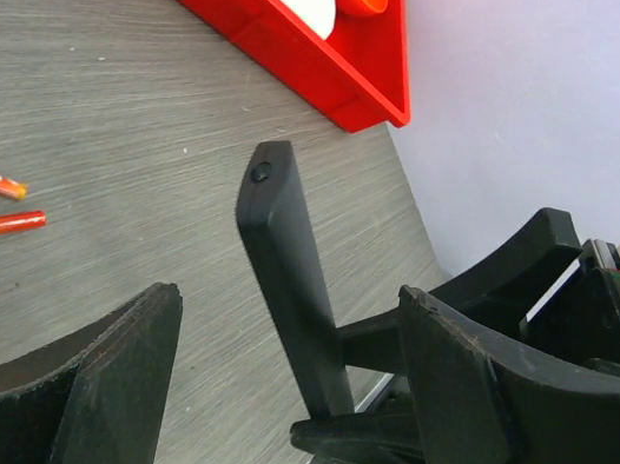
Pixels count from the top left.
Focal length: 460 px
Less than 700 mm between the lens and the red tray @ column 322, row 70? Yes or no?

Yes.

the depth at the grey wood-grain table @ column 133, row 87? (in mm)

~360 mm.

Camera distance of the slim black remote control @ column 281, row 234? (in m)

~0.120 m.

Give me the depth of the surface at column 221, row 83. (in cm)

~43.6 cm.

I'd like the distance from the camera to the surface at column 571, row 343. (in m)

~0.154 m.

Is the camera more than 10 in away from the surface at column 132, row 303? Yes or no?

No.

